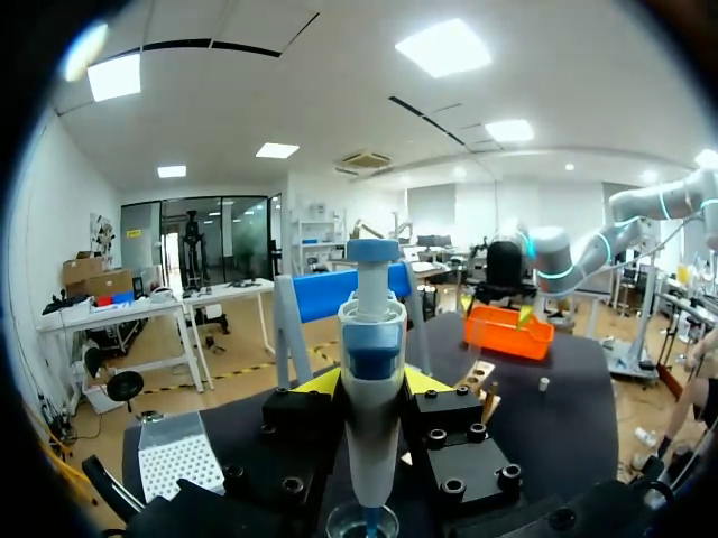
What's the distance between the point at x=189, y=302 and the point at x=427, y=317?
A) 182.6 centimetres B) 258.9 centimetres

B)

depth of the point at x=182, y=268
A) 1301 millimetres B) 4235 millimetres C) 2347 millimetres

C)

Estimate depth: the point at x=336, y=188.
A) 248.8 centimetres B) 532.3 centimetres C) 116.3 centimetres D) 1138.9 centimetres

B)

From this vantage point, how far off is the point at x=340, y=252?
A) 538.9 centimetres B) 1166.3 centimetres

A)

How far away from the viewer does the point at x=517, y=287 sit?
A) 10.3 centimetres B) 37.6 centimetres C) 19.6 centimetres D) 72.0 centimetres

B)

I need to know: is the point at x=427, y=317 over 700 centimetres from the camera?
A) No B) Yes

A)

